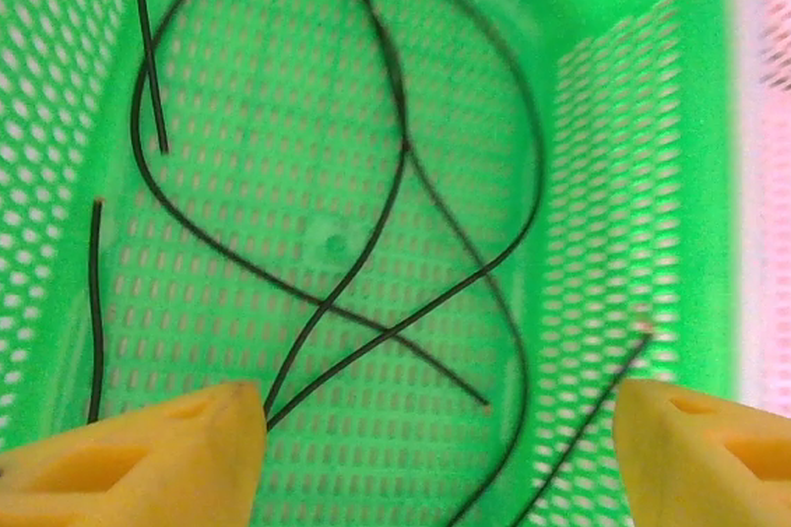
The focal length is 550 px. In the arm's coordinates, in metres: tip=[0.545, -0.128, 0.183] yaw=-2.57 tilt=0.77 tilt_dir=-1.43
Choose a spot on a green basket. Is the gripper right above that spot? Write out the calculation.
Green basket: pixel (611, 16)
Going straight down, the gripper lands at: (303, 368)
Error right in the picture ≈ 0.133 m
Error up in the picture ≈ 0.165 m
Picture right, in the arm's axes = (cos(yaw), sin(yaw)) = (cos(-2.57), sin(-2.57)) = (-0.841, -0.541)
Picture up, in the arm's axes = (-sin(yaw), cos(yaw)) = (0.541, -0.841)
Move = error right × picture right + error up × picture up = 0.133 × (-0.841, -0.541) + 0.165 × (0.541, -0.841) = (-0.023, -0.211) m
New position = tip + move = (0.545, -0.128) + (-0.023, -0.211) = (0.522, -0.339) m
Distance to move = √((-0.023)² + (-0.211)²) = 0.212 m
Lined up (within 0.02 m)? 0.212 ≥ 0.02, so no
